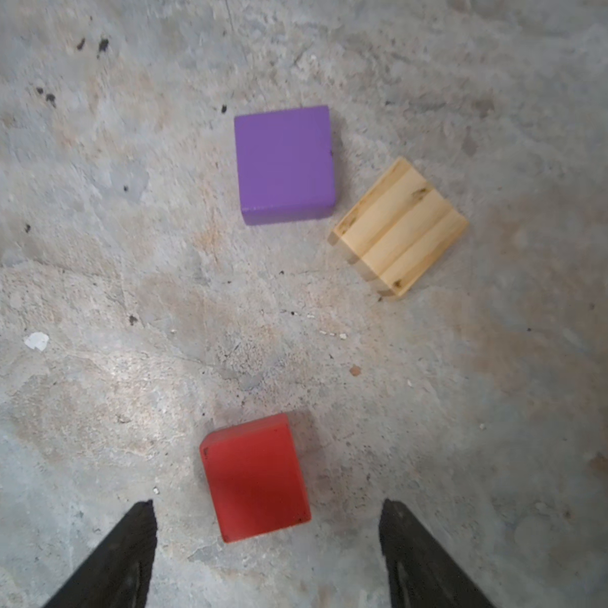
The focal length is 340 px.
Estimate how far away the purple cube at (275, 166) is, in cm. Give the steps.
Physical size ≈ 3.0 cm
Opposite edges: (237, 170), (333, 161)
Size in pixels = sqrt((333 - 237)^2 + (170 - 161)^2) = 96 px
Distance = focal length * physical size / size in pixels = 340 * 3.0 / 96 = 10.6 cm
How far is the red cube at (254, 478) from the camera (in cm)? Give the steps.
Physical size ≈ 2.9 cm
Opposite edges: (210, 490), (299, 466)
Size in pixels = sqrt((299 - 210)^2 + (490 - 466)^2) = 92 px
Distance = focal length * physical size / size in pixels = 340 * 2.9 / 92 = 10.7 cm
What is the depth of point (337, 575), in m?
0.12
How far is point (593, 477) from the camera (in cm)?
11.6
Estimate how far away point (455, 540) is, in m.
0.12
